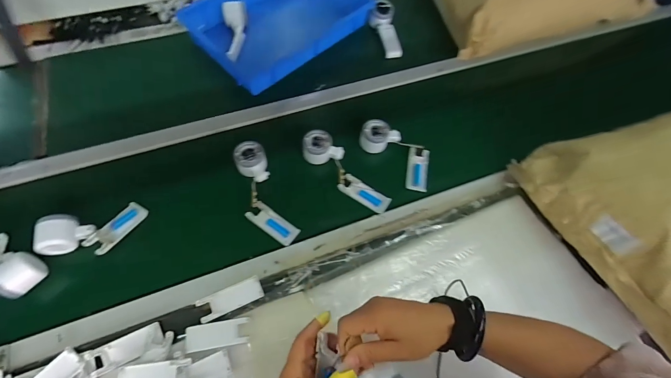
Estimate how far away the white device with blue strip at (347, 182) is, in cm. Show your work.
Edges: (305, 134), (383, 213)
Physical span ≈ 23.0 cm
Apparent span = √((383 − 305)² + (213 − 134)²) = 111 px
Focal length ≈ 320 px
Distance = focal length × physical span / apparent span = 320 × 23.0 / 111 = 66.3 cm
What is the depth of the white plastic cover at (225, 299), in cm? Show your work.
Edges: (199, 319), (263, 291)
Physical span ≈ 12.0 cm
Apparent span = √((263 − 199)² + (319 − 291)²) = 70 px
Distance = focal length × physical span / apparent span = 320 × 12.0 / 70 = 54.9 cm
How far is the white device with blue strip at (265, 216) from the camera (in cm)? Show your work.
Edges: (240, 143), (286, 246)
Physical span ≈ 22.5 cm
Apparent span = √((286 − 240)² + (246 − 143)²) = 113 px
Distance = focal length × physical span / apparent span = 320 × 22.5 / 113 = 63.7 cm
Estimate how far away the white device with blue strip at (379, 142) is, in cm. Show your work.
Edges: (362, 125), (427, 182)
Physical span ≈ 18.7 cm
Apparent span = √((427 − 362)² + (182 − 125)²) = 86 px
Distance = focal length × physical span / apparent span = 320 × 18.7 / 86 = 69.6 cm
